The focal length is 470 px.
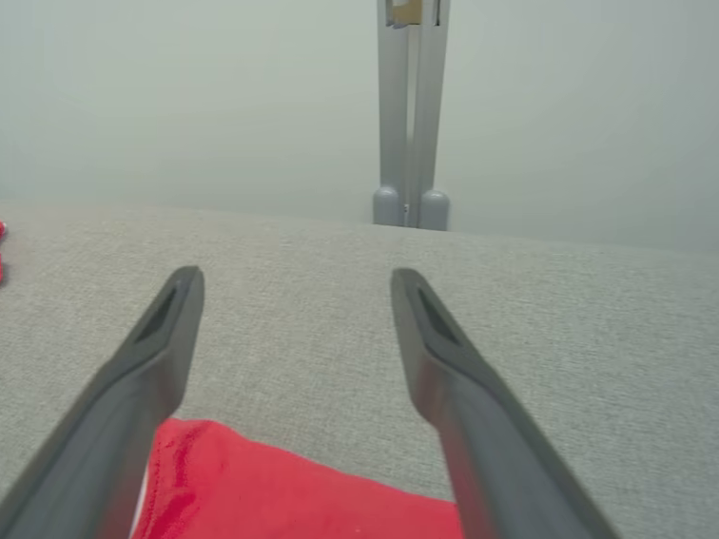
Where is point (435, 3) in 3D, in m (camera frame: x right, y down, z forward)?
(0.087, -0.308, 0.547)

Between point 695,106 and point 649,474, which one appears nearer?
point 649,474

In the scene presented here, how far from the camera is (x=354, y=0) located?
560mm

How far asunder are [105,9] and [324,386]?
66.6cm

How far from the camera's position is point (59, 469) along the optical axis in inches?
2.25

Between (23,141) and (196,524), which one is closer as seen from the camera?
(196,524)

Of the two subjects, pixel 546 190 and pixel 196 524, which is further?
pixel 546 190

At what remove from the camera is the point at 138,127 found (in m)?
0.752

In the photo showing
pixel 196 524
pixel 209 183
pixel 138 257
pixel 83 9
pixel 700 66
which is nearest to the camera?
pixel 196 524

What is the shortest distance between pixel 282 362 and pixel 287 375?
1.1cm

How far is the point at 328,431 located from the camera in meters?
0.274

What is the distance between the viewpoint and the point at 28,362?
1.017 ft

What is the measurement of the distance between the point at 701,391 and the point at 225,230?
0.362 metres

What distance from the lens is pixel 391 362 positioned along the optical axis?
1.018ft

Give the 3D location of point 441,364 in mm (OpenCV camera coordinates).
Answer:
(14, 16, 85)

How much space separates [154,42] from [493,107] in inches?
19.25

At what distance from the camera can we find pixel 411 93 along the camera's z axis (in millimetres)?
629

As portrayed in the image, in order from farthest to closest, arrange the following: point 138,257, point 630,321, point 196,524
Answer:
point 138,257 > point 630,321 > point 196,524

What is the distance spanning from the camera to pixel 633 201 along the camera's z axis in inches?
26.09

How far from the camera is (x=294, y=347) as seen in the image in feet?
1.049

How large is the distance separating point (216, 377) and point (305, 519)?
12.8cm

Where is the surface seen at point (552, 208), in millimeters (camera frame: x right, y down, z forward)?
(261, -84, 695)

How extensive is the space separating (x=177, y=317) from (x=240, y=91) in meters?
0.659
